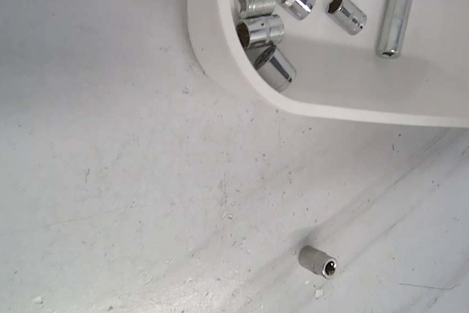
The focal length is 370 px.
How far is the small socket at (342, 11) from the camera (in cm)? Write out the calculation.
True size: about 2.9 cm
Edges: (331, 1), (362, 28)
Size in pixels = sqrt((362 - 331)^2 + (28 - 1)^2) = 41 px
Distance from the camera = focal length * true size / size in pixels = 370 * 2.9 / 41 = 26.2 cm
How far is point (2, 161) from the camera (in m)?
0.173
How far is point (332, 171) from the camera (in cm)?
27.6
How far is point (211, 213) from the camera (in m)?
0.231
